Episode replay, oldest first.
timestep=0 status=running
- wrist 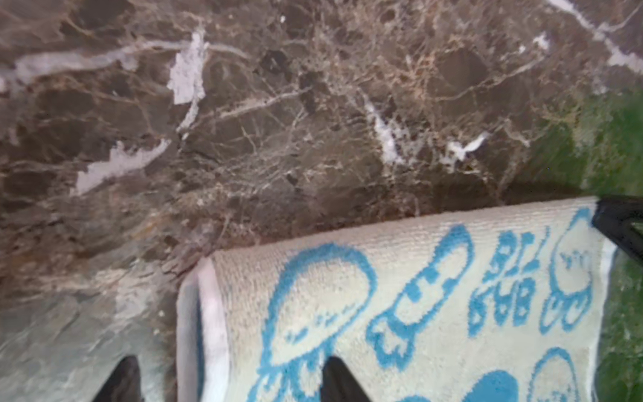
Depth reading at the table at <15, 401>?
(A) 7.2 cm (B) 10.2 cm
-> B
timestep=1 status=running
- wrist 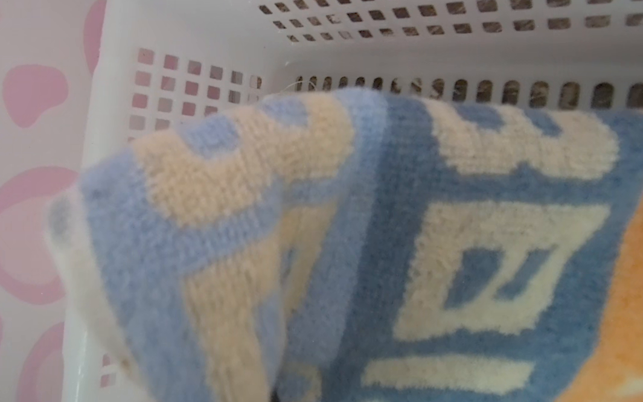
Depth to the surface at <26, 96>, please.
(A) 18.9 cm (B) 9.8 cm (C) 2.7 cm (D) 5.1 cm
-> A
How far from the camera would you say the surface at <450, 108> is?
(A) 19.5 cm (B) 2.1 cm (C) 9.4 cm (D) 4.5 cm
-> C
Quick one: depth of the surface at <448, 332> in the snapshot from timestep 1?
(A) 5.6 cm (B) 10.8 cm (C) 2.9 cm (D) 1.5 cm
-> B
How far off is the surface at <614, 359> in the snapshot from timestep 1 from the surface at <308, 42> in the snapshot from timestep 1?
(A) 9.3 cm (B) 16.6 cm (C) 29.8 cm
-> B
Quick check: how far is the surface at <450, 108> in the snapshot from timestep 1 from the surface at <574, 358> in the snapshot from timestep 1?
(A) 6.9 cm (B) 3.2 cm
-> A
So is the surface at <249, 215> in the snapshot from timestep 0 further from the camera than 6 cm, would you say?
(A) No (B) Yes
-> B
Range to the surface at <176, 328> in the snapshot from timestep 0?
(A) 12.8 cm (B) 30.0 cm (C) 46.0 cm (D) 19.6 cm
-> A
